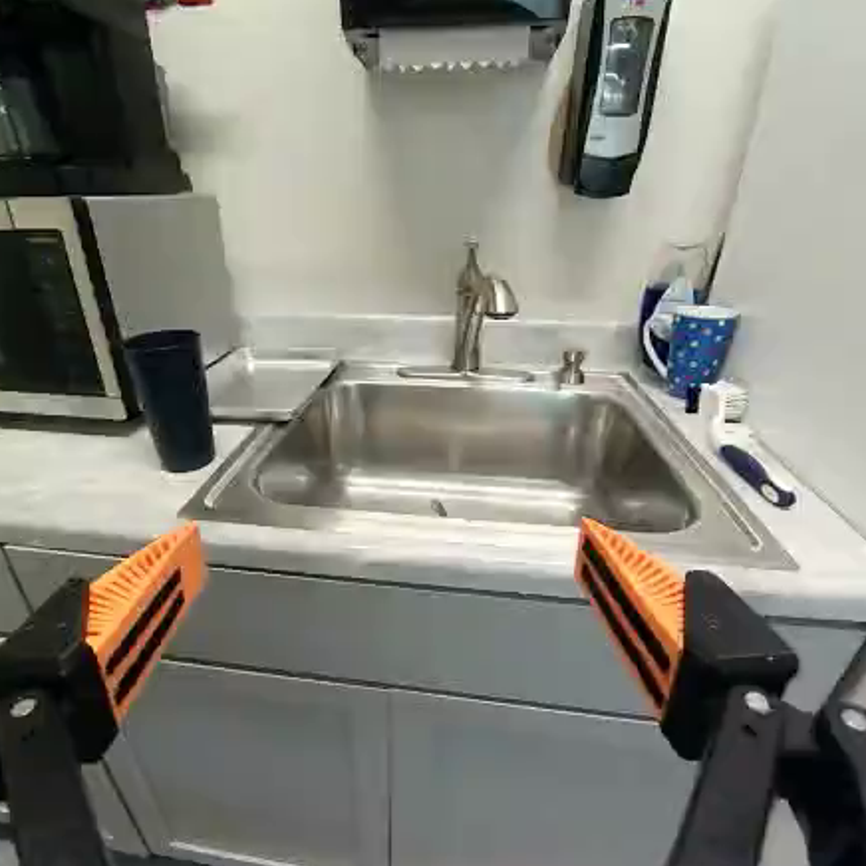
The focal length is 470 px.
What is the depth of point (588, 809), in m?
0.610
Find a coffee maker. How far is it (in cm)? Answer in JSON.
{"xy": [24, 68], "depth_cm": 60.6}
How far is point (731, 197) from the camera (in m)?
0.788
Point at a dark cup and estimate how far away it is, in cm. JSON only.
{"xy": [165, 362], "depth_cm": 54.0}
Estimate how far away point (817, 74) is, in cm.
56.2
